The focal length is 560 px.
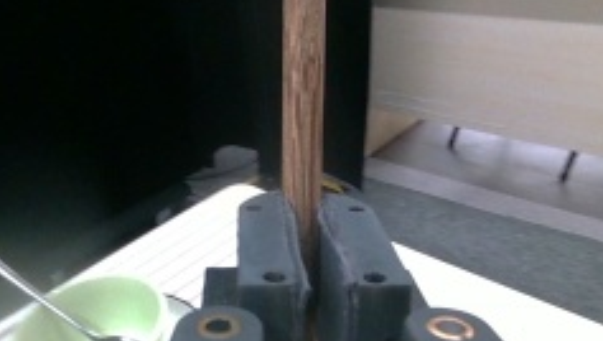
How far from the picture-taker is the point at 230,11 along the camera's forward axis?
1805 millimetres

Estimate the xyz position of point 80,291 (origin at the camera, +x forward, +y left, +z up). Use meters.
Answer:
(0.452, 0.189, -0.103)

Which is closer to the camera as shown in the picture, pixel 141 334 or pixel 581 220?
pixel 141 334

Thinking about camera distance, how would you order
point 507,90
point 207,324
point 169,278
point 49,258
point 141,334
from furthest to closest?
point 507,90
point 49,258
point 169,278
point 141,334
point 207,324

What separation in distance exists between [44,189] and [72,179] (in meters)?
0.087

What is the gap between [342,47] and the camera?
4.840 ft

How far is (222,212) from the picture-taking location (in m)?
0.669

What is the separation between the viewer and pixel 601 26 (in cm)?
139.1

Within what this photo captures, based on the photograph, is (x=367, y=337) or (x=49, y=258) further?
(x=49, y=258)

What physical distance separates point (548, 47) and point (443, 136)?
761 mm

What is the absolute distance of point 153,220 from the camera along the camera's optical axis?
5.750 feet

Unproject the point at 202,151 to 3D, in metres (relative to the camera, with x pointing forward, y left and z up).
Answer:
(1.873, 0.341, 0.064)

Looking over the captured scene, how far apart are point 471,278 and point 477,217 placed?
4.106 ft

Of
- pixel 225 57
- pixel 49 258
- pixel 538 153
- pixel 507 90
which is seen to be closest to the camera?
pixel 49 258

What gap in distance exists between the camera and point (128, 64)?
1535 mm

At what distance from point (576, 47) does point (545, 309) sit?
114.8 centimetres

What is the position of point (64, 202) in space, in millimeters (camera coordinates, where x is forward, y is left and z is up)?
(1483, 660, -88)

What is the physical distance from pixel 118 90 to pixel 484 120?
107.2 centimetres

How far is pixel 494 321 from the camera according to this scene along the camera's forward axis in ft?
1.562

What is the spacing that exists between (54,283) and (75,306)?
1194 millimetres

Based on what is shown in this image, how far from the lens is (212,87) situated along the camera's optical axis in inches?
71.78

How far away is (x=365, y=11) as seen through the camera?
4.552 ft
